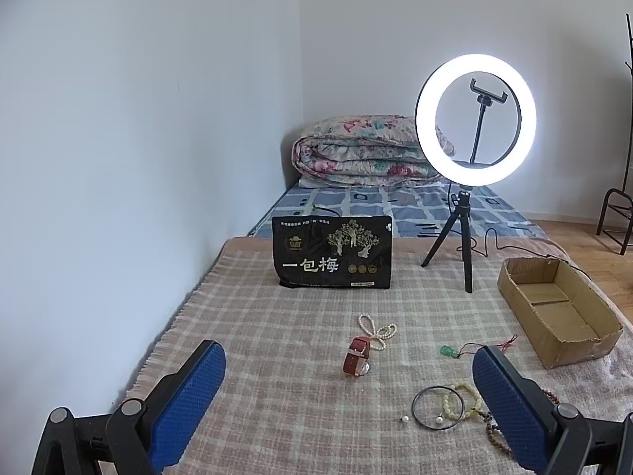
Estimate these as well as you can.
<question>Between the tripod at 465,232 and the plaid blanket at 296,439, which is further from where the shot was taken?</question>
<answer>the tripod</answer>
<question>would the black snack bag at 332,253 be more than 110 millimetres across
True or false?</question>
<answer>true</answer>
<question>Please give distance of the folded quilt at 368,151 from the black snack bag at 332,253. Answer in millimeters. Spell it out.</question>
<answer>eight hundred fifty-four millimetres</answer>
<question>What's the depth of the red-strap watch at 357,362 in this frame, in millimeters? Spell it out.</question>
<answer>three hundred eighty-two millimetres</answer>
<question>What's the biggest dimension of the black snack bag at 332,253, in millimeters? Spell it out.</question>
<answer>two hundred thirty-seven millimetres</answer>
